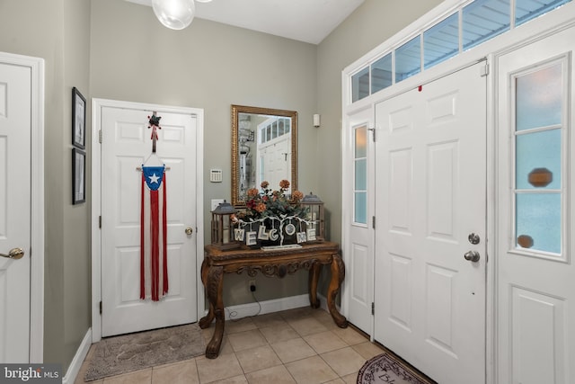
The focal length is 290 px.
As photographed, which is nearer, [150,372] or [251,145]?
[150,372]

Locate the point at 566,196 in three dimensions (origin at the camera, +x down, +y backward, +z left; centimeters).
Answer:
(2, -134, -129)

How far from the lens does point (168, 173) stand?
276 cm

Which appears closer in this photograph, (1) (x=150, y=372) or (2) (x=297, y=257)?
(1) (x=150, y=372)

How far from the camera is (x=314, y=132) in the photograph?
11.2 ft

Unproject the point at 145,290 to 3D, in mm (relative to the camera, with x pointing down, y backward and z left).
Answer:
(920, -2703, 1325)

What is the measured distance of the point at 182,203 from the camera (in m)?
2.82

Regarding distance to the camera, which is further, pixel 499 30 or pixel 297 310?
pixel 297 310

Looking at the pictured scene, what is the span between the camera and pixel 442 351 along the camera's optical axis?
191 cm

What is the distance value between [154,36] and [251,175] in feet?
5.21

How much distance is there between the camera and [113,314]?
2.62 metres

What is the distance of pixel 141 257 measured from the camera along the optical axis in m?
2.69

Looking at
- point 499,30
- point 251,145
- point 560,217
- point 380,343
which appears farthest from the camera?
point 251,145

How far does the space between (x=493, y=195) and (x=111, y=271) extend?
2985 millimetres

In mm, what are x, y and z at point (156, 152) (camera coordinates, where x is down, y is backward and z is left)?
(-370, -2721, 1224)

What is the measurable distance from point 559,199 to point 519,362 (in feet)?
2.84

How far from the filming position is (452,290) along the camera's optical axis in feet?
6.09

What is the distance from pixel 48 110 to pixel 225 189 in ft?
5.00

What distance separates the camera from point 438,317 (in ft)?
6.38

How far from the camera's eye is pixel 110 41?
2574 mm

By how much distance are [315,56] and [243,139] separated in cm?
137

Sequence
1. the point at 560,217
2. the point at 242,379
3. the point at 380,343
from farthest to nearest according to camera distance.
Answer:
the point at 380,343
the point at 242,379
the point at 560,217

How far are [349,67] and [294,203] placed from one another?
4.65 feet
